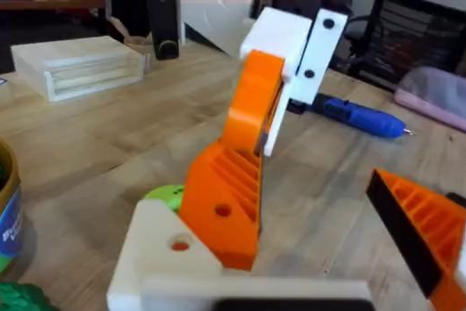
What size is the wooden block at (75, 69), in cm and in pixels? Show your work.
Physical span ~ 22.0 cm
Edge pixels: (19, 75), (143, 62)
Span in the image = sqrt((143 - 19)**2 + (75 - 62)**2) = 125 px
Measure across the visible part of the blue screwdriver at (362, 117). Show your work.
Physical span ~ 4.5 cm
Edge pixels: (358, 129), (366, 107)
Span in the image = sqrt((366 - 358)**2 + (129 - 107)**2) = 23 px
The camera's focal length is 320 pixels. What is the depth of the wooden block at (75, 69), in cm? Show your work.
Depth = focal length * physical span / span in the image = 320 * 22.0 / 125 = 56.3 cm
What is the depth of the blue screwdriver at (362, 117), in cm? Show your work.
Depth = focal length * physical span / span in the image = 320 * 4.5 / 23 = 62.6 cm
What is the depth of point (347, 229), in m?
0.426
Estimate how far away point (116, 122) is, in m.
0.527
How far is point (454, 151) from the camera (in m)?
0.677
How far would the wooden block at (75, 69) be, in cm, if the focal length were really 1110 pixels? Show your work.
Depth = focal length * physical span / span in the image = 1110 * 22.0 / 125 = 195.4 cm
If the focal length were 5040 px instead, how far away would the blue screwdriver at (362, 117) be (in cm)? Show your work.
Depth = focal length * physical span / span in the image = 5040 * 4.5 / 23 = 986.1 cm
